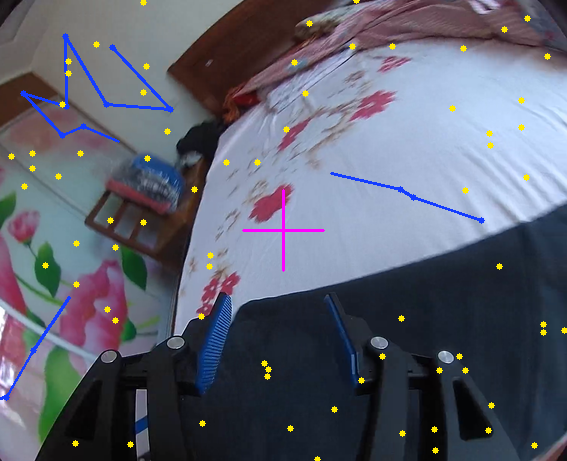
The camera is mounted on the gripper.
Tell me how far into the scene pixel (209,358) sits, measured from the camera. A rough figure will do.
8 cm
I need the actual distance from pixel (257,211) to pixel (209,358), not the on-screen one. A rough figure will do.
40 cm
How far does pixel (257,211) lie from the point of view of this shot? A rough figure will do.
46 cm
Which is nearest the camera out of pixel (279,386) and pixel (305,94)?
pixel (279,386)
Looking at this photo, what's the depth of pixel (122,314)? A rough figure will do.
104 cm
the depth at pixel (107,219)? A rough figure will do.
102 cm
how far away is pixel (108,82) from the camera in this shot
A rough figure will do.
126 cm
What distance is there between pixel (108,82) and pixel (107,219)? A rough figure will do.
133 cm
